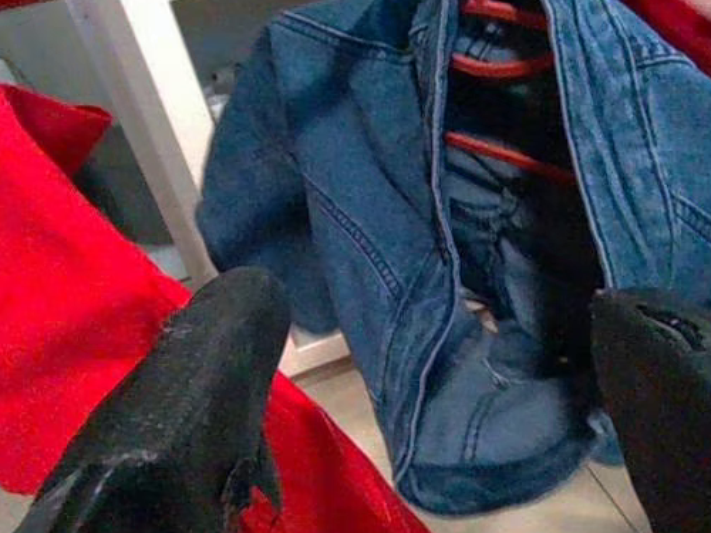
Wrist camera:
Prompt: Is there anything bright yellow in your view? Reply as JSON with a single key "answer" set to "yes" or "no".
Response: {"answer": "no"}

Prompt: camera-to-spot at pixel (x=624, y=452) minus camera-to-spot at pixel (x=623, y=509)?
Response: -82.2 cm.

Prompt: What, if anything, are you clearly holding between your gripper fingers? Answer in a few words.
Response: Nothing clearly held

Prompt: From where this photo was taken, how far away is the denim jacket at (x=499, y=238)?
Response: 32.1 cm.

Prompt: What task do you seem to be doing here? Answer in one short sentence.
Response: I seem to be handling a denim jacket on a red hanger.

